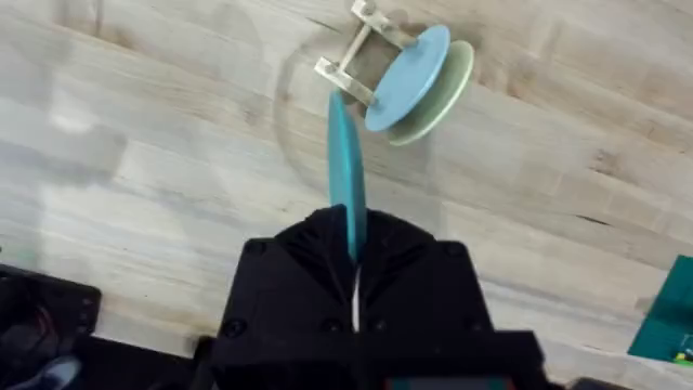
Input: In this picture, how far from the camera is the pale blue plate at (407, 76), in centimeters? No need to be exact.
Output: 36
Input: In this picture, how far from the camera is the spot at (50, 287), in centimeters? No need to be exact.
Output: 47
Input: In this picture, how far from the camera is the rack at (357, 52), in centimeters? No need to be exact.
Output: 42
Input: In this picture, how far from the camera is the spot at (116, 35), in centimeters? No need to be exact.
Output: 40
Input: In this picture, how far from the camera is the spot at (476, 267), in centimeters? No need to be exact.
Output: 51
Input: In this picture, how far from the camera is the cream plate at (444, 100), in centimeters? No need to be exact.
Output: 33
